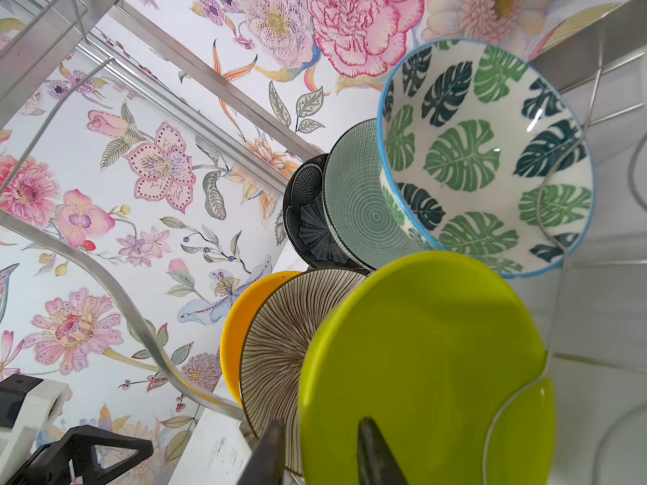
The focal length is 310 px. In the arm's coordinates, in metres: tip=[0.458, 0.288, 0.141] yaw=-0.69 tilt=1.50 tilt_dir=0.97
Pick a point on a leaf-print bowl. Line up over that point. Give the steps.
Leaf-print bowl: pixel (477, 125)
Spot straight below the gripper: (313, 435)
Gap right in the picture ≈ 0.106 m
Gap up in the picture ≈ 0.157 m
Picture right, in the arm's axes = (cos(yaw), sin(yaw)) = (cos(-0.69), sin(-0.69)) = (0.771, -0.637)
Picture up, in the arm's axes = (-sin(yaw), cos(yaw)) = (0.637, 0.771)
Move = gap right * picture right + gap up * picture up = 0.106 * (0.771, -0.637) + 0.157 * (0.637, 0.771) = (0.182, 0.054) m
Target = tip + move = (0.458, 0.288) + (0.182, 0.054) = (0.640, 0.342) m
Length of the move = sqrt(0.182^2 + 0.054^2) = 0.190 m
Lined up already (within 0.02 m)? 0.190 >= 0.02, so no
